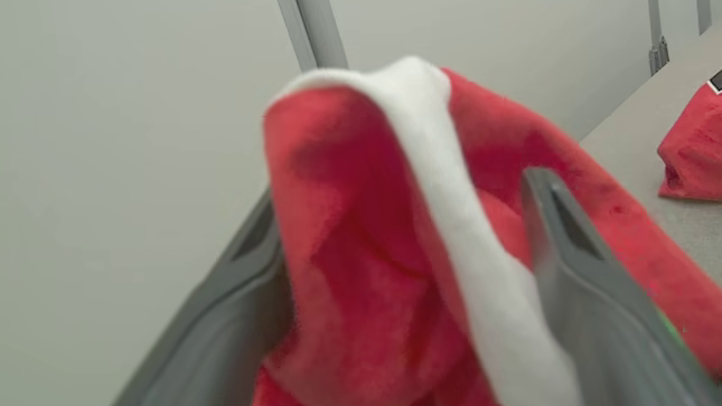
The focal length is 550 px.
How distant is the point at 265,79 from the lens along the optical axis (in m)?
0.670

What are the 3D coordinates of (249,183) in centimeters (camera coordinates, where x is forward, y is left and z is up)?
(68.0, 13.2, 2.5)

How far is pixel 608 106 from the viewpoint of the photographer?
1274 mm

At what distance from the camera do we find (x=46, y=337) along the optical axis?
22.32 inches

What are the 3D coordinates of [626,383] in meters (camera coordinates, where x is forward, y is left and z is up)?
(0.062, -0.031, -0.021)

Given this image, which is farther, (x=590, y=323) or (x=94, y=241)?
(x=94, y=241)

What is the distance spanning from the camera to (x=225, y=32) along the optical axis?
2.058 feet

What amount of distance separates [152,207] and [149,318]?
0.393 ft

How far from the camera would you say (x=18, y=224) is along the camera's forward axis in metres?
0.535

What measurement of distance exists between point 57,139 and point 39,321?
0.174 m

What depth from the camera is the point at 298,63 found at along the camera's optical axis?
2.269 ft

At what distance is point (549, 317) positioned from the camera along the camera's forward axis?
82 millimetres

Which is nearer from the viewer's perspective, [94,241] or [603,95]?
[94,241]

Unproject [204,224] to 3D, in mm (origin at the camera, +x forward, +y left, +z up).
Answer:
(652, 175, -22)

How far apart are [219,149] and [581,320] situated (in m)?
0.611

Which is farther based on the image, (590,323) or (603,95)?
(603,95)

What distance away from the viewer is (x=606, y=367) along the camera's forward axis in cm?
6.6

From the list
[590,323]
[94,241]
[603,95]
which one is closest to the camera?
[590,323]

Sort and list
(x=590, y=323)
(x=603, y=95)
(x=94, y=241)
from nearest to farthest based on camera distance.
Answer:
(x=590, y=323)
(x=94, y=241)
(x=603, y=95)

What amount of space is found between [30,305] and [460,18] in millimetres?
703

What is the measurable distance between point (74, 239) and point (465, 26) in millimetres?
648

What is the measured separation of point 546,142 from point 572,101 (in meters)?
1.162

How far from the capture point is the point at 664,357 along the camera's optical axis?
0.062 m
